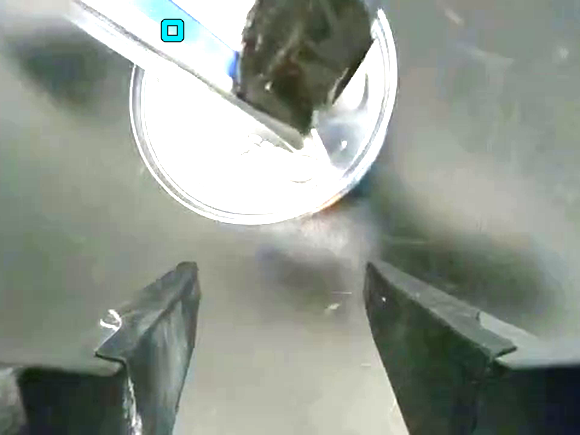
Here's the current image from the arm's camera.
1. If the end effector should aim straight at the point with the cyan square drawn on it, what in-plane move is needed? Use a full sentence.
Lining up the fingers on the point with the cyan square drawn on it means moving them 1.0 inches to the left and 2.4 inches up.
